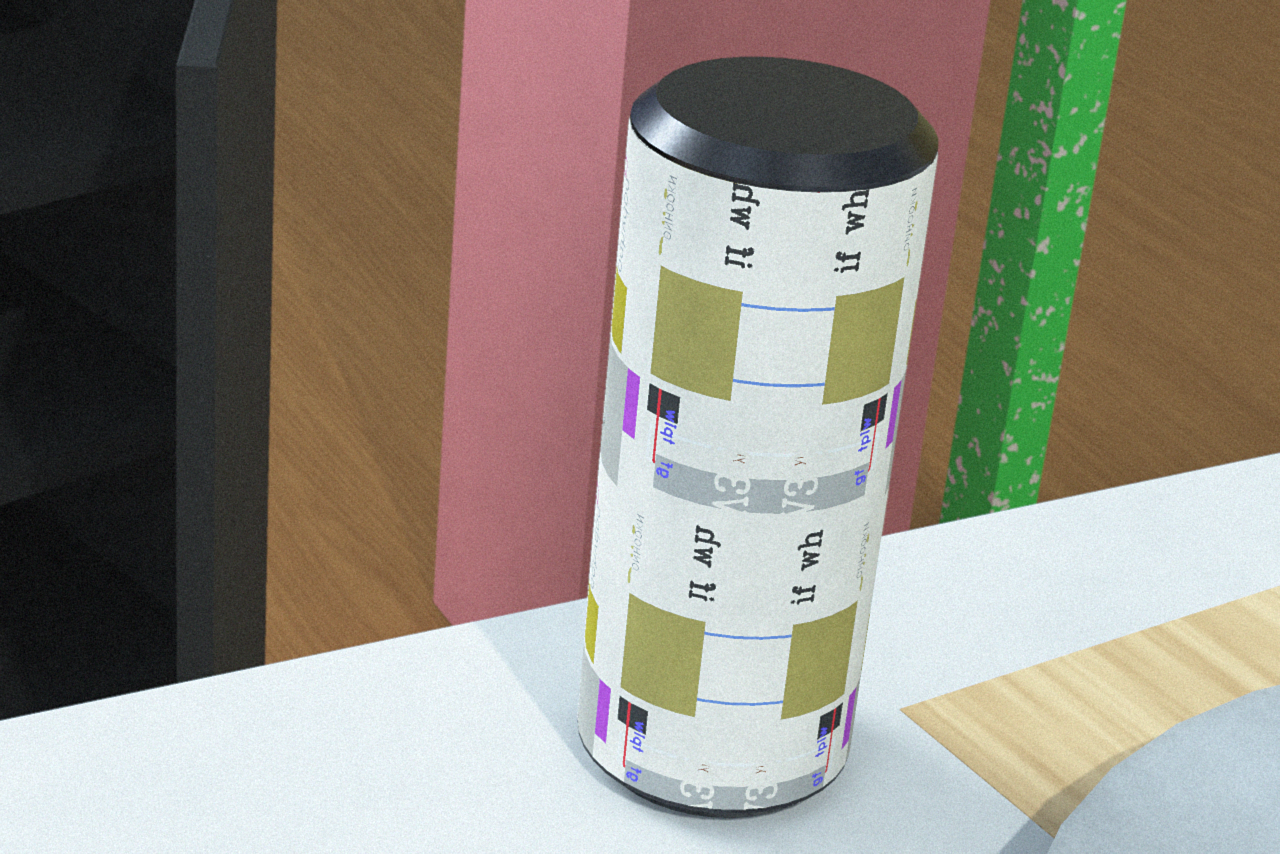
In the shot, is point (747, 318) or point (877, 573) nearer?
point (747, 318)

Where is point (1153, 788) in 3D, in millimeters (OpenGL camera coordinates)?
(94, -66, -475)

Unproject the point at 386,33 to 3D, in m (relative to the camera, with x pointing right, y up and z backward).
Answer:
(-0.305, 0.473, -3.126)

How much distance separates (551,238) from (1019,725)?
121.9 centimetres

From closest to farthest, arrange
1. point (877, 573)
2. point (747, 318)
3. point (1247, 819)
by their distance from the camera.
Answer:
point (747, 318) < point (1247, 819) < point (877, 573)

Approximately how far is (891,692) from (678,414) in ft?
0.358

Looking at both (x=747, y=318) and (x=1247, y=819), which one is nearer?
(x=747, y=318)

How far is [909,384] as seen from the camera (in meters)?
1.825

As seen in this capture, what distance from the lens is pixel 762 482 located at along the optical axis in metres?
0.448

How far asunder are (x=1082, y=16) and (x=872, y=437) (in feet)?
4.485

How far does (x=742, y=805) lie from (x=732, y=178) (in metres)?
0.125

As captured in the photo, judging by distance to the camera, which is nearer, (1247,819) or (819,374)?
(819,374)

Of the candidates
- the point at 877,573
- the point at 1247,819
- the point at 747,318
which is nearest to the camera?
the point at 747,318

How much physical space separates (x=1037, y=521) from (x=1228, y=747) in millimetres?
115

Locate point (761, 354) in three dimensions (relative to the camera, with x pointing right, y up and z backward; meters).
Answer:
(0.020, 0.012, -0.437)

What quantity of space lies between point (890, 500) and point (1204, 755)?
1.385m

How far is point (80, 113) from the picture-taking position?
1.230 m

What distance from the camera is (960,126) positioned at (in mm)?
1739

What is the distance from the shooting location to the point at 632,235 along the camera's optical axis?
1.458ft

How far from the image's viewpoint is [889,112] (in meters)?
0.444

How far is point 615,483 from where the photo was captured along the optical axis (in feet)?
1.526

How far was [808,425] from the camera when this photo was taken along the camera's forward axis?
44.4cm

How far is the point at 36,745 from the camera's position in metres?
0.489
